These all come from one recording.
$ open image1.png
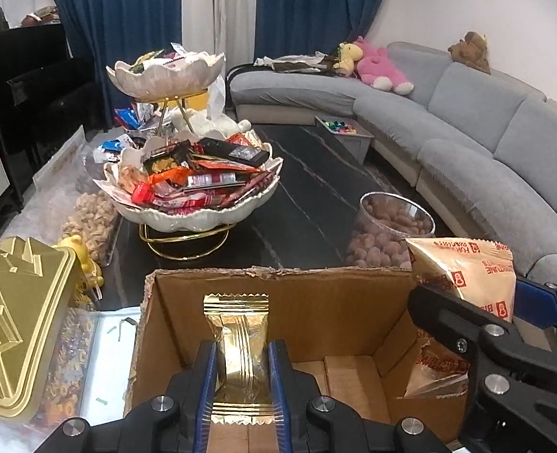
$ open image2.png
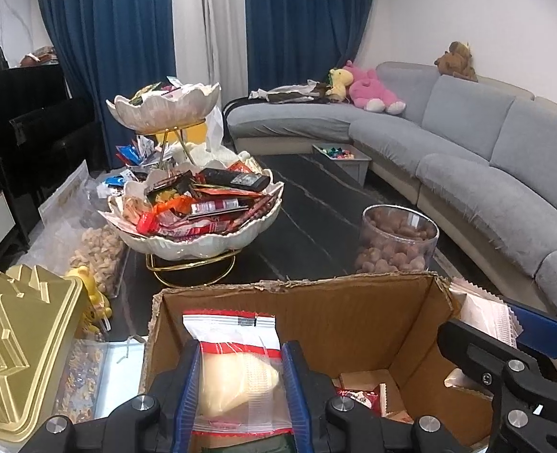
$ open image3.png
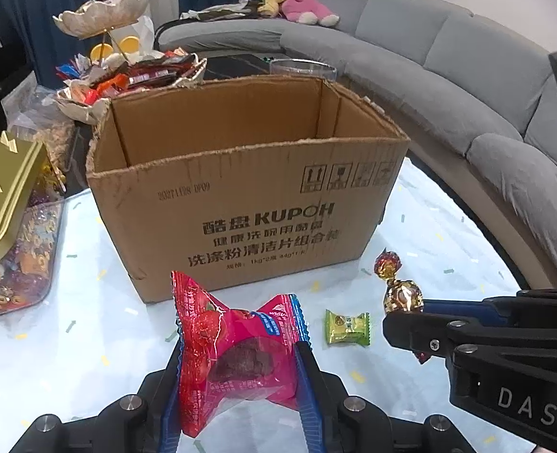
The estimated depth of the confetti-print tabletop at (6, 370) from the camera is 17 cm.
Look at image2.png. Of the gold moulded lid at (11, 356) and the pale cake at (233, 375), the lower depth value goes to the pale cake.
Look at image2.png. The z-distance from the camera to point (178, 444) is 6 cm.
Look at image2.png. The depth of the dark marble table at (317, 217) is 62 cm.
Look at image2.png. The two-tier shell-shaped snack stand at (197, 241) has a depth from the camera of 34 cm.
